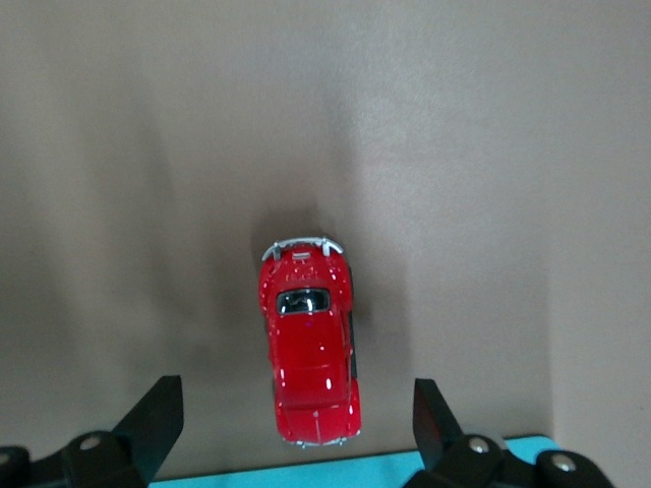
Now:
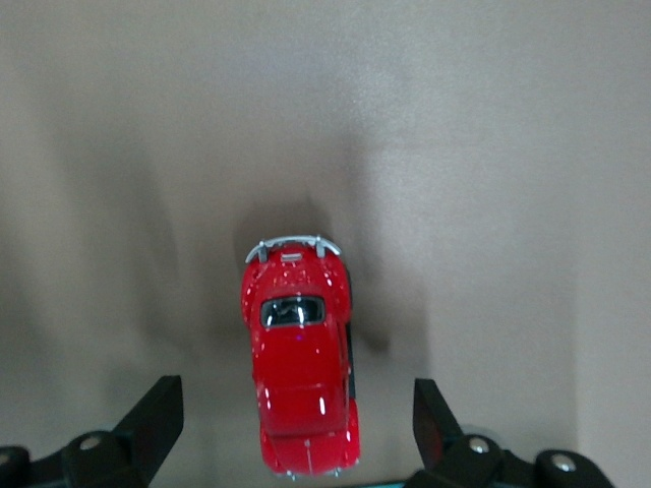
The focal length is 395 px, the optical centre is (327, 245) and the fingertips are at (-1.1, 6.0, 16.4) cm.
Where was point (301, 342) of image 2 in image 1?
[310, 328]
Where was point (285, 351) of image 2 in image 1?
[297, 335]
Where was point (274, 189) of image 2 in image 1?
[285, 196]
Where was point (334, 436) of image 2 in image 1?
[337, 407]
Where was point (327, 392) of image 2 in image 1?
[332, 372]
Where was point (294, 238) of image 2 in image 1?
[303, 239]
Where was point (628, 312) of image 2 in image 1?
[595, 302]
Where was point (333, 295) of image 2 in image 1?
[337, 288]
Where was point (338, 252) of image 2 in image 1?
[341, 251]
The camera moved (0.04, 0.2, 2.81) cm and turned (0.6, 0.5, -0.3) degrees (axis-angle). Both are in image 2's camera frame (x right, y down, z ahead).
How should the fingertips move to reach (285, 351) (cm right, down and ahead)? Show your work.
Match in image 1: (297, 335)
Lens distortion: small
Without the rotation = (297, 335) rotated by (-0.6, -0.5, 0.3) degrees = (293, 339)
Disparity in y = 339 - 351 = -12 px
Pixels from centre = 339 - 245 = 94 px
Depth = (focal length * move down - pixels from centre * move ahead) / disparity = (395 * 0.2 - 94 * 2.81) / (-12) = (79 - 264.14) / (-12) = -185.14 / (-12) = 15.4 cm
Right of the camera = (x - centre x) * depth / focal length = (285 - 327) * 15.4 / 395 = -1.6 cm
Down from the camera = (y - centre y) * depth / focal length = (351 - 245) * 15.4 / 395 = 4.1 cm
From the fingertips = (right, down, depth) - fingertips = (-1.6, 4.1, 15.4) - (-1.1, 6.0, 16.4) = (-0.5, -1.9, -1.0) cm
Between the fingers? no
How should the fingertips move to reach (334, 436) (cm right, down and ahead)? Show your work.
Match in image 1: (337, 407)
Lens distortion: small
Without the rotation = (337, 407) rotated by (-0.6, -0.5, 0.3) degrees = (333, 412)
Disparity in y = 412 - 436 = -24 px
Pixels from centre = 412 - 245 = 167 px
Depth = (focal length * move down - pixels from centre * move ahead) / disparity = (395 * 0.2 - 167 * 2.81) / (-24) = (79 - 469.27) / (-24) = -390.27 / (-24) = 16.3 cm
Right of the camera = (x - centre x) * depth / focal length = (334 - 327) * 16.3 / 395 = 0.3 cm
Down from the camera = (y - centre y) * depth / focal length = (436 - 245) * 16.3 / 395 = 7.9 cm
From the fingertips = (right, down, depth) - fingertips = (0.3, 7.9, 16.3) - (-1.1, 6.0, 16.4) = (1.4, 1.9, -0.1) cm
Between the fingers? no
